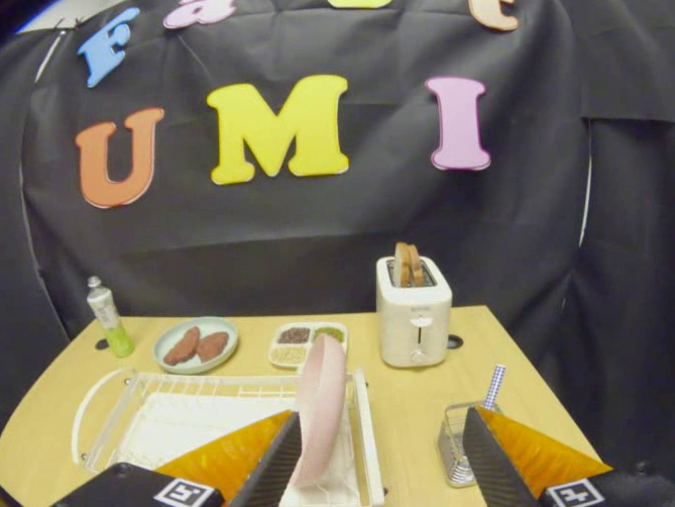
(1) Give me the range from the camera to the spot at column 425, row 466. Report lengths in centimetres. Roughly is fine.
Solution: 34 cm.
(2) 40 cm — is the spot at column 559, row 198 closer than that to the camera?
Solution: No.
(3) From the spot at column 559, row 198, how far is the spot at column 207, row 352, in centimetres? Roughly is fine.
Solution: 105 cm.
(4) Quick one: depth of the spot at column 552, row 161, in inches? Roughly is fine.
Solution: 30 in.
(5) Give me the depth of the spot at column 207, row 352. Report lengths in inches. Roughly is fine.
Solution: 25 in.
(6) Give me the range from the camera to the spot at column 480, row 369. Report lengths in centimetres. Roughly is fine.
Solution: 55 cm.
